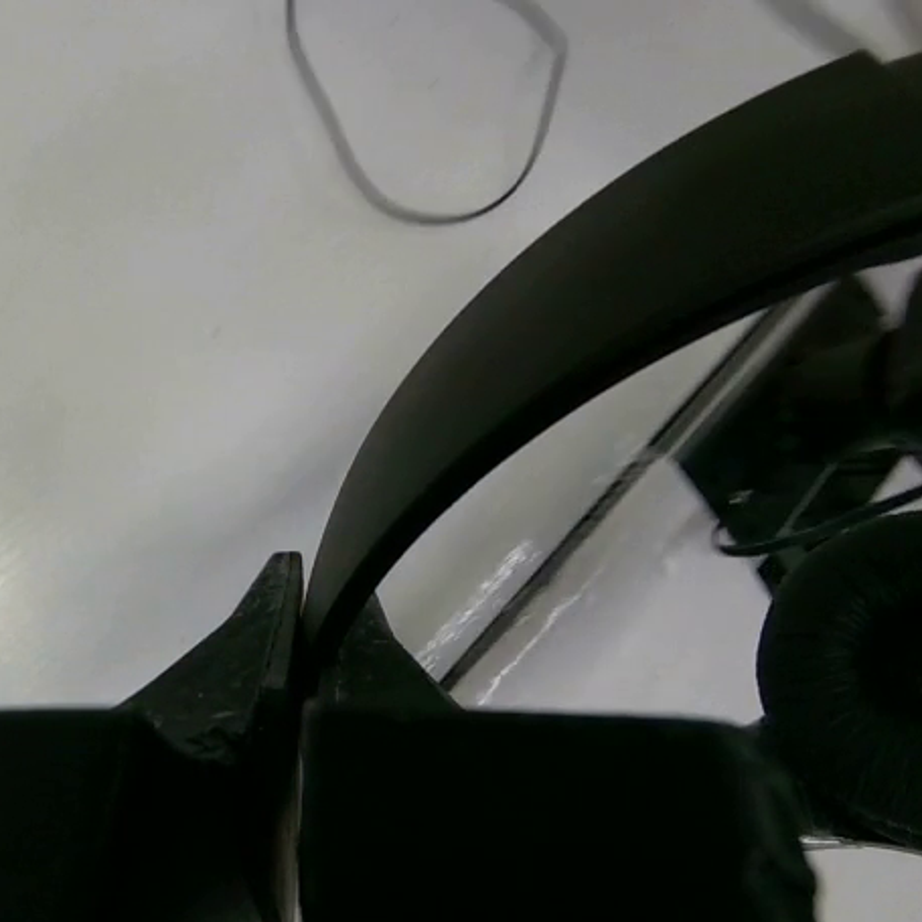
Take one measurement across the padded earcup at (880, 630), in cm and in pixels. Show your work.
True size ≈ 6.3 cm
Edge pixels: (880, 519), (880, 833)
Apparent size = 833 − 519 = 314 px
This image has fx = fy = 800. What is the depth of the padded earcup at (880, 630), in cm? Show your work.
Depth = focal length × true size ÷ apparent size = 800 × 6.3 ÷ 314 = 16.1 cm
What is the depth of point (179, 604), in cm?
33.1
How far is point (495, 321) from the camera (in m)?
0.08
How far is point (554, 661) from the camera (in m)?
0.39
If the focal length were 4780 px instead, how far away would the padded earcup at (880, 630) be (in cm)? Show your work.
Depth = focal length × true size ÷ apparent size = 4780 × 6.3 ÷ 314 = 95.9 cm
